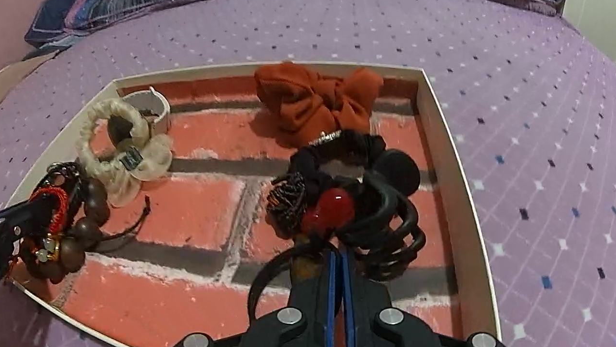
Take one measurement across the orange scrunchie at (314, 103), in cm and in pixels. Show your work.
Physical size: about 8.3 cm
Edges: (260, 101), (371, 110)
Size in pixels = sqrt((371 - 260)^2 + (110 - 101)^2) = 111 px
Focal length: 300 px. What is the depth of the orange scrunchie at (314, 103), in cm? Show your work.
Distance from the camera = focal length * physical size / size in pixels = 300 * 8.3 / 111 = 22.4 cm
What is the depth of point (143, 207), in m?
0.17
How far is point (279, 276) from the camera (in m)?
0.14
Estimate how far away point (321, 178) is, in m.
0.17
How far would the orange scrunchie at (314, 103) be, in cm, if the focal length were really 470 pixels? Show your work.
Distance from the camera = focal length * physical size / size in pixels = 470 * 8.3 / 111 = 35.1 cm
